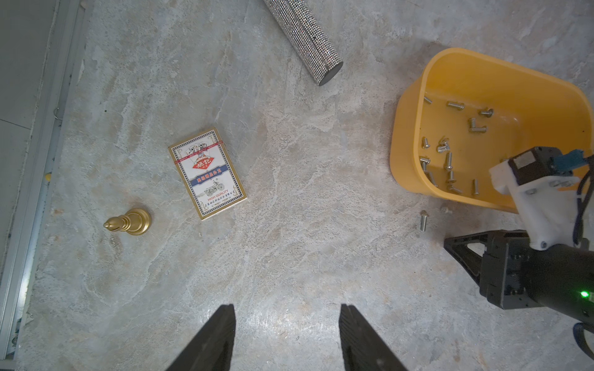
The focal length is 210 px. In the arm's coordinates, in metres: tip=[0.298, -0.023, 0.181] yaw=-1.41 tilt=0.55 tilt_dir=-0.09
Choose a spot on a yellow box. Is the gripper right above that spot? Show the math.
Yellow box: pixel (512, 83)
Spot straight below the gripper: (270, 244)
Error right in the image ≈ 0.294 m
Error up in the image ≈ 0.187 m
Image right, in the arm's axes = (cos(yaw), sin(yaw)) = (cos(-1.41), sin(-1.41)) = (0.160, -0.987)
Image up, in the arm's axes = (-sin(yaw), cos(yaw)) = (0.987, 0.160)
Move = error right * image right + error up * image up = 0.294 * (0.160, -0.987) + 0.187 * (0.987, 0.160) = (0.232, -0.260) m
New position = tip + move = (0.298, -0.023) + (0.232, -0.260) = (0.530, -0.283) m
Distance to move = sqrt(0.232^2 + (-0.260)^2) = 0.348 m
Lined up (within 0.02 m)? 0.348 >= 0.02, so no
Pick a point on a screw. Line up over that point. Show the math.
Screw: pixel (450, 103)
Spot straight below the gripper: (270, 244)
Error right in the image ≈ 0.252 m
Error up in the image ≈ 0.180 m
Image right, in the arm's axes = (cos(yaw), sin(yaw)) = (cos(-1.41), sin(-1.41)) = (0.160, -0.987)
Image up, in the arm's axes = (-sin(yaw), cos(yaw)) = (0.987, 0.160)
Move = error right * image right + error up * image up = 0.252 * (0.160, -0.987) + 0.180 * (0.987, 0.160) = (0.218, -0.220) m
New position = tip + move = (0.298, -0.023) + (0.218, -0.220) = (0.516, -0.243) m
Distance to move = sqrt(0.218^2 + (-0.220)^2) = 0.310 m
Lined up already (within 0.02 m)? 0.310 >= 0.02, so no
